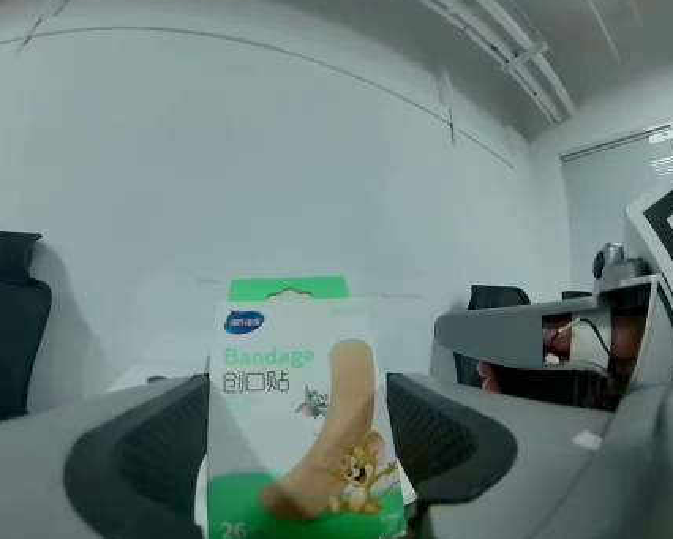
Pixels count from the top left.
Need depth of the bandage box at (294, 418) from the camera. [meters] That's 0.08 meters.
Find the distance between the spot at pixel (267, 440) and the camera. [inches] The depth is 3 inches.
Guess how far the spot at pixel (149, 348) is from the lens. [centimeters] Its depth is about 63 centimeters.
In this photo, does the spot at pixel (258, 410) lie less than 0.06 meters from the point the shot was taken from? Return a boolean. False
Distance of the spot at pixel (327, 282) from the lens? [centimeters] The depth is 11 centimeters.
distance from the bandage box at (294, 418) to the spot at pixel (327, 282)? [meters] Looks like 0.06 meters.
